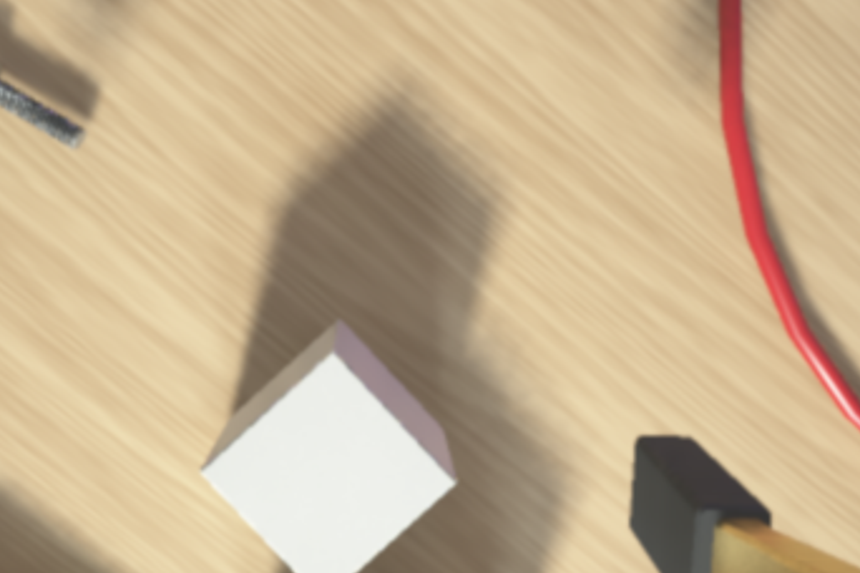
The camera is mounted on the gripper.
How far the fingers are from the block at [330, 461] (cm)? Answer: 1.8
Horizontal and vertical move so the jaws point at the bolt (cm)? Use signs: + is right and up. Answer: -5.6, 5.7
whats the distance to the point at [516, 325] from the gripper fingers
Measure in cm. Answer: 6.5
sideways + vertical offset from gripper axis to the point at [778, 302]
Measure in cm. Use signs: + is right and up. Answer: 9.3, 1.7
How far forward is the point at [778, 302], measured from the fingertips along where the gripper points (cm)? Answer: 4.5
